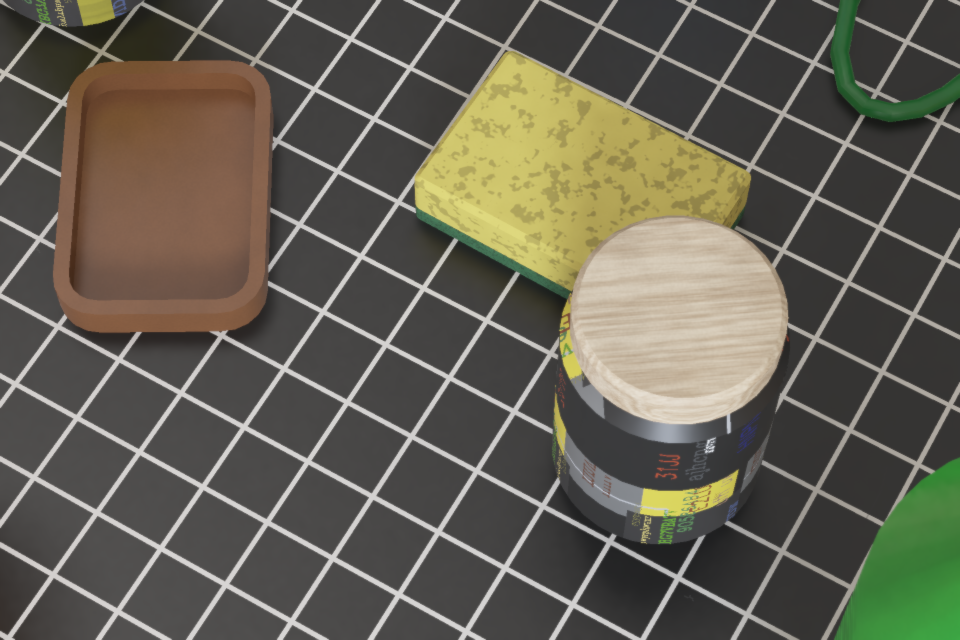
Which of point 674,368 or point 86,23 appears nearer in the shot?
point 674,368

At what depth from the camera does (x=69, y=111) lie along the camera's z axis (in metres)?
0.809

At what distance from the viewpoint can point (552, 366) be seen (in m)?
0.779

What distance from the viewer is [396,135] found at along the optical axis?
820 mm

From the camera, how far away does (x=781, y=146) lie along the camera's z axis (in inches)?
32.22

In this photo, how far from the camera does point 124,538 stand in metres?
0.751

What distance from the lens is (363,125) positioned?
0.822 metres

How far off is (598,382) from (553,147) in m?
0.139

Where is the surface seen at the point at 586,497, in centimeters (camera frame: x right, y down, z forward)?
(3.3, 5.5, 73.6)

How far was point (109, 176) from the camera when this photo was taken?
80.9cm

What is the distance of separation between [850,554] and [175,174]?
0.853 feet

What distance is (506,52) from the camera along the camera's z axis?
2.648 feet

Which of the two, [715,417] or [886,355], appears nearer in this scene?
[715,417]

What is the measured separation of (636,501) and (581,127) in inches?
5.55

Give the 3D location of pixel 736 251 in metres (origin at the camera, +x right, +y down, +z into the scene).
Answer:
(0.074, -0.020, 0.682)

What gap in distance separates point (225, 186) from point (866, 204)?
0.218 meters

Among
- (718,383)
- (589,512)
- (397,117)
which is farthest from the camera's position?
(397,117)
